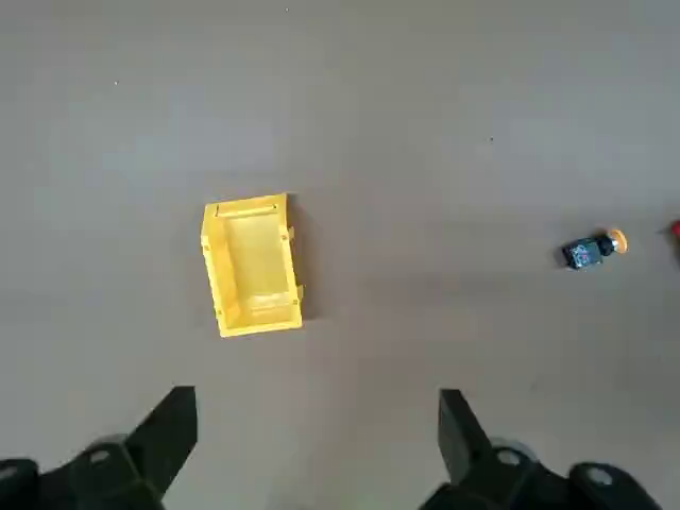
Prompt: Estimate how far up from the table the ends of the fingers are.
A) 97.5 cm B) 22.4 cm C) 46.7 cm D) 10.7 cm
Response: C)

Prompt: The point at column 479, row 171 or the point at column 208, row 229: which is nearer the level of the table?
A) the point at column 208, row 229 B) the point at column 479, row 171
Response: B)

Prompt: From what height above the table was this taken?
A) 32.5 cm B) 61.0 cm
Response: B)

